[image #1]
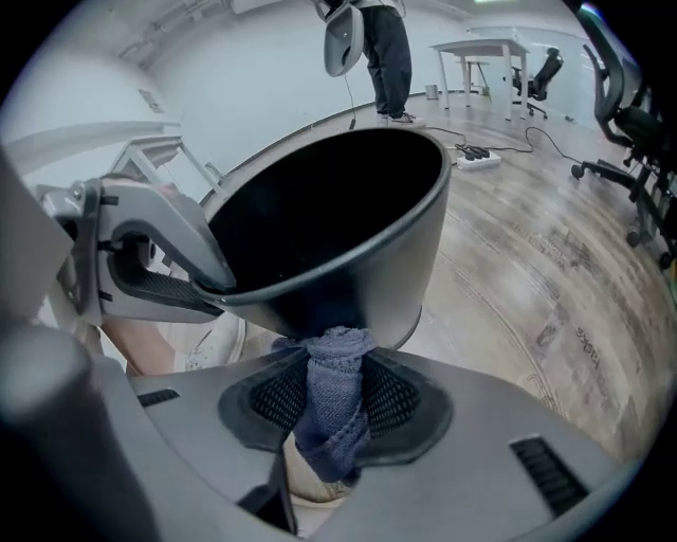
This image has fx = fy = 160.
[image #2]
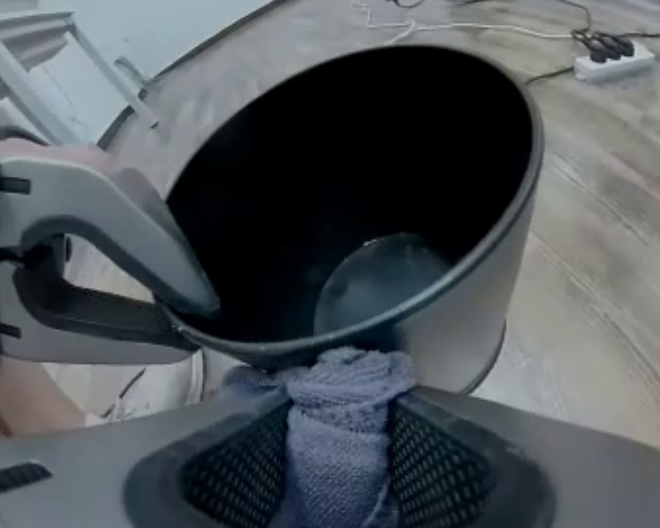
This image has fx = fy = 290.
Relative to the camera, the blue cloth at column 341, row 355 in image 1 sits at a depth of 9.1 centimeters.
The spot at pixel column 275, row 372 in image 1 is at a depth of 6.7 centimeters.
